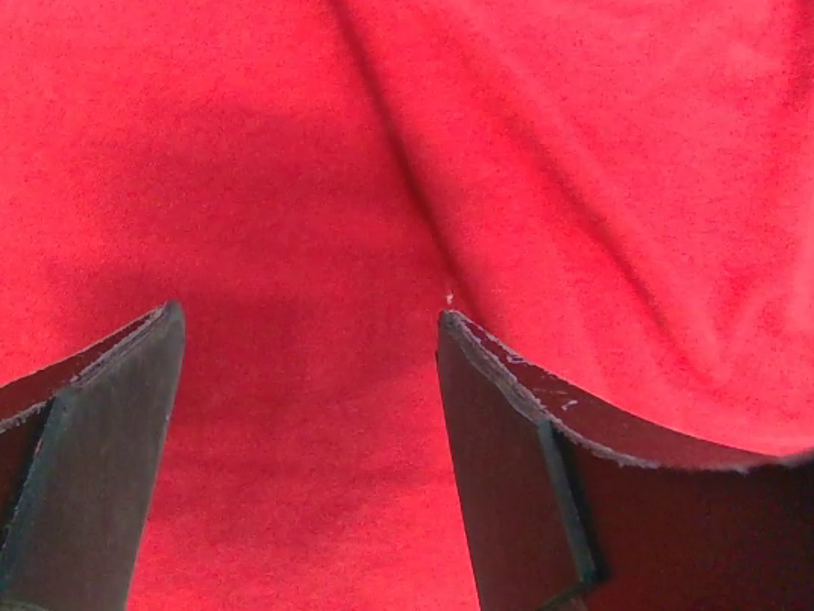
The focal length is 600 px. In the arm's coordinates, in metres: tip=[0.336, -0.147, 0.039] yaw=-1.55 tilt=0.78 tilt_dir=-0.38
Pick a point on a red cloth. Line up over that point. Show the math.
Red cloth: at (308, 111)
Going straight down, the gripper lands at: (284, 300)
Error right in the picture ≈ 0.006 m
Error up in the picture ≈ 0.053 m
Picture right, in the arm's axes = (cos(yaw), sin(yaw)) = (cos(-1.55), sin(-1.55)) = (0.021, -1.000)
Picture up, in the arm's axes = (-sin(yaw), cos(yaw)) = (1.000, 0.021)
Move = error right · picture right + error up · picture up = 0.006 · (0.021, -1.000) + 0.053 · (1.000, 0.021) = (0.053, -0.005) m
Target = tip + move = (0.336, -0.147) + (0.053, -0.005) = (0.389, -0.152) m
Distance to move = √(0.053² + (-0.005)²) = 0.053 m
Lined up before moving (within 0.02 m)? 0.053 ≥ 0.02, so no
